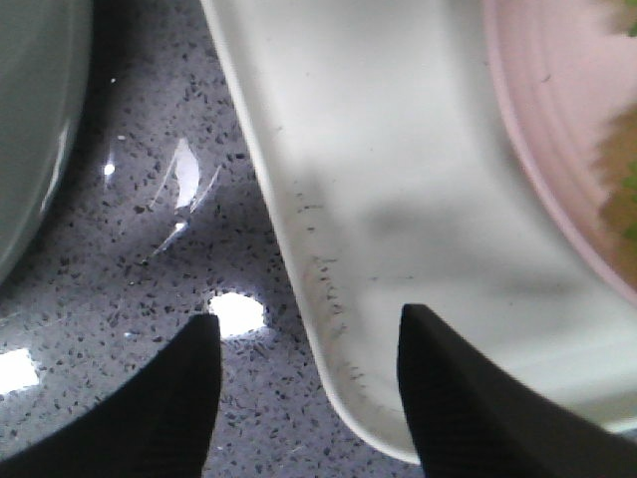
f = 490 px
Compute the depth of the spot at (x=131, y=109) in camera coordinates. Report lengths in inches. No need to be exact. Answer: 6 inches
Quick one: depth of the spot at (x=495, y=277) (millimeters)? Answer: 148 millimeters
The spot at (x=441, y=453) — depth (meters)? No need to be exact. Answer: 0.09 meters
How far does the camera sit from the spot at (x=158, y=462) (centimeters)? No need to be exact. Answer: 7 centimeters
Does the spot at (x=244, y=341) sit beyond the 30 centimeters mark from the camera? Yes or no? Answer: No
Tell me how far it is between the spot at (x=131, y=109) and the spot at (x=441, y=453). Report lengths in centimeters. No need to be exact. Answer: 13 centimeters
